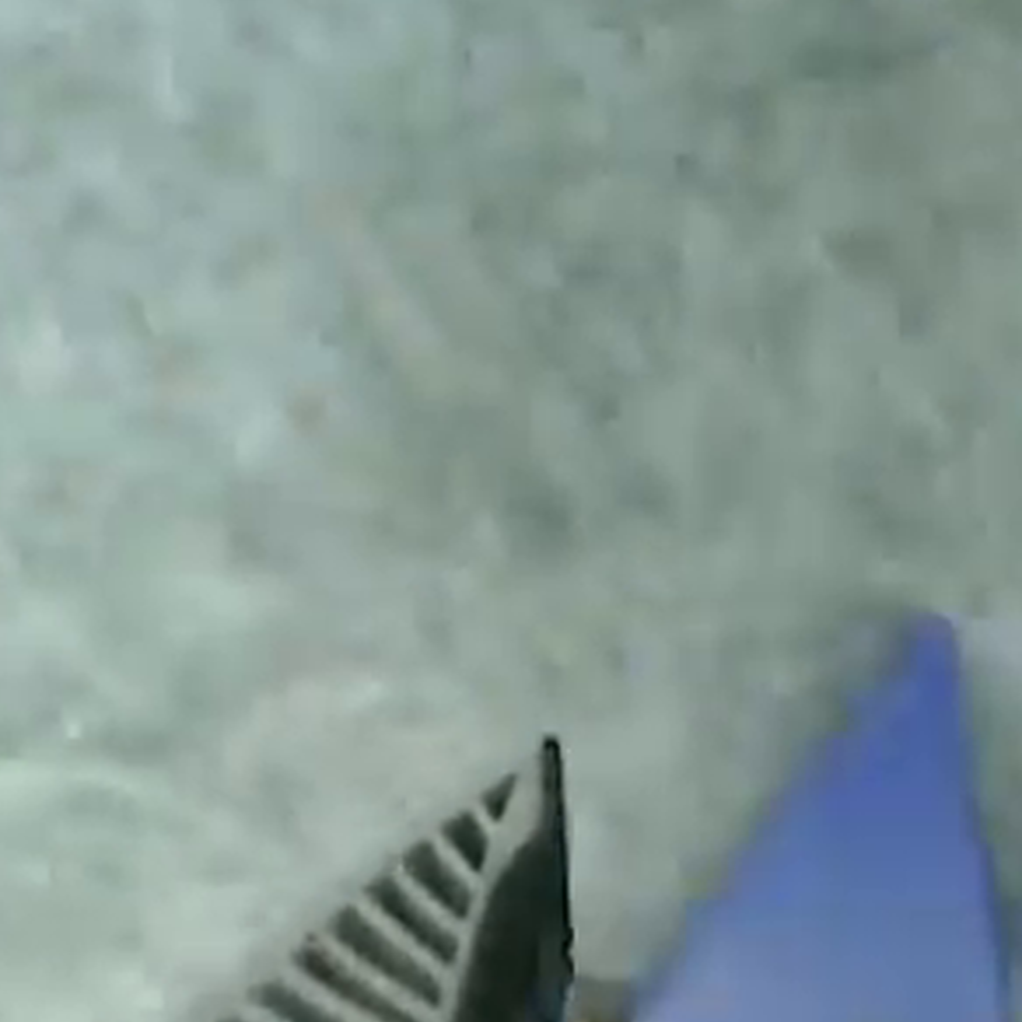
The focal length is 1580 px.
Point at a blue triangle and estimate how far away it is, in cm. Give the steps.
Location: (831, 992)
Endpoints: (633, 1012), (1004, 957)
Span in pixels = sqrt((1004 - 633)**2 + (1012 - 957)**2) = 375 px
Physical span ~ 3.5 cm
Depth = focal length * physical span / span in pixels = 1580 * 3.5 / 375 = 14.7 cm
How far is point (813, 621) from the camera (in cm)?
14.4
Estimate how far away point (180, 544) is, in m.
0.145
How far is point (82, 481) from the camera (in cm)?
14.5
